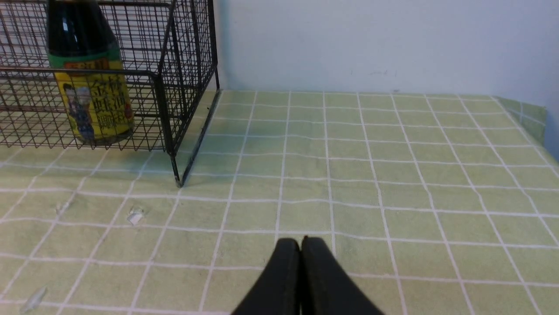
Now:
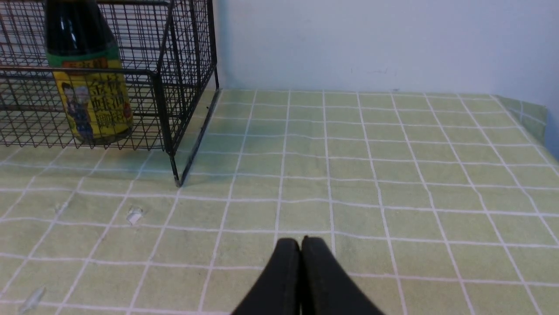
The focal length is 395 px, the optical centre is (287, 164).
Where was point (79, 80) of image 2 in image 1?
[80, 81]
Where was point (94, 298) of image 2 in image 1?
[95, 298]
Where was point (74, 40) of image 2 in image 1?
[76, 41]
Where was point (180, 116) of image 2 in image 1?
[181, 116]
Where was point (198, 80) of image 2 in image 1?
[198, 81]
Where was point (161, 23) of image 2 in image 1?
[162, 24]
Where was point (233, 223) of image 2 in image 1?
[233, 223]
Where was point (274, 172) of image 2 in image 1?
[274, 173]
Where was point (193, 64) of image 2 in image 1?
[194, 65]
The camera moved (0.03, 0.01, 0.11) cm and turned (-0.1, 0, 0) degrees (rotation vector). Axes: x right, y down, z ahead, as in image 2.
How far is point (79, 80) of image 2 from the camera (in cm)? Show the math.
Same point in image 1: (80, 81)
Lens distortion: small
With the camera's turn undone = (80, 81) rotated by (0.1, 0, 0) degrees = (80, 80)
Parallax in x = 80 − 79 = 1 px, too small to triangulate
Estimated depth ≈ 33.3 cm
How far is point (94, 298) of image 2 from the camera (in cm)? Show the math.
Same point in image 1: (95, 298)
Lens distortion: small
With the camera's turn undone = (95, 298) rotated by (0.1, 0, 0) degrees = (95, 297)
Parallax in x = 95 − 94 = 1 px, too small to triangulate
Estimated depth ≈ 28.7 cm
